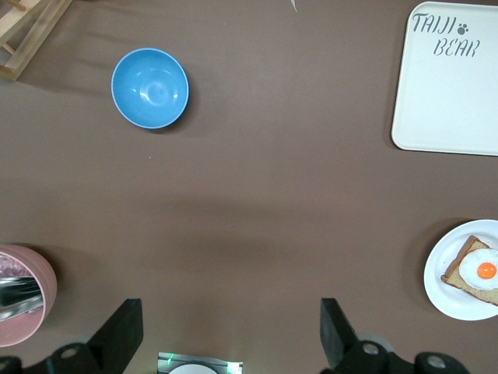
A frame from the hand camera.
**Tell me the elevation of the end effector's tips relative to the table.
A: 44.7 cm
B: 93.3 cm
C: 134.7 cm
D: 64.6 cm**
A

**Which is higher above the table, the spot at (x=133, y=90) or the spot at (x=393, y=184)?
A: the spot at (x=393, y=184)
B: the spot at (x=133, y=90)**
B

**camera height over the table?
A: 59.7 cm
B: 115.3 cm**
A

